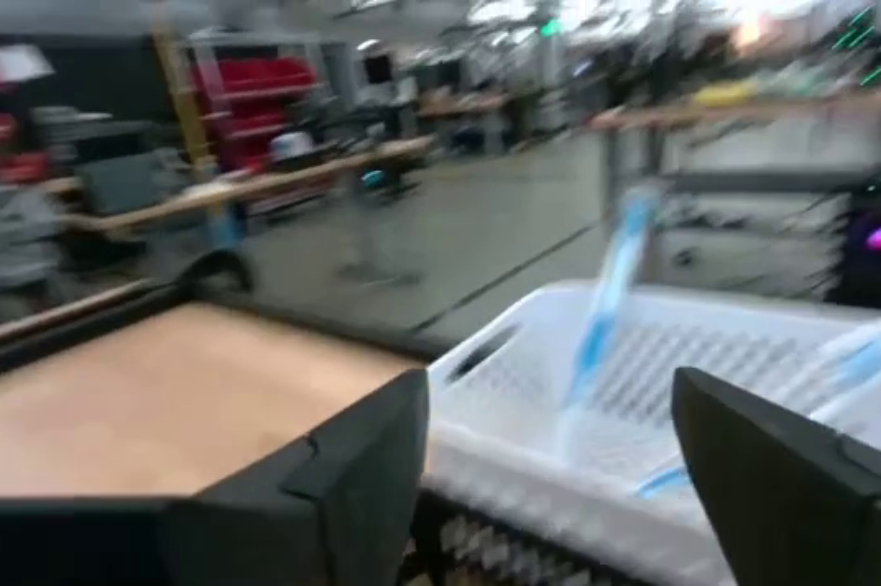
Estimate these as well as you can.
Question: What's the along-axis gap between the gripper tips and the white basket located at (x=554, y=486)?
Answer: 4.5 centimetres along the approach axis.

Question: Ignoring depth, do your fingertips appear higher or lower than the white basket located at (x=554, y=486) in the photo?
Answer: In the photo, the fingertips appear higher than the white basket located at (x=554, y=486).

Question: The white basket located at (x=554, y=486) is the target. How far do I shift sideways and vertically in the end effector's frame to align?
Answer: It's 0.8 centimetres right and 6.3 centimetres down in the gripper's frame.

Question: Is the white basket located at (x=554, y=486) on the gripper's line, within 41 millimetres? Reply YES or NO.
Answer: NO.

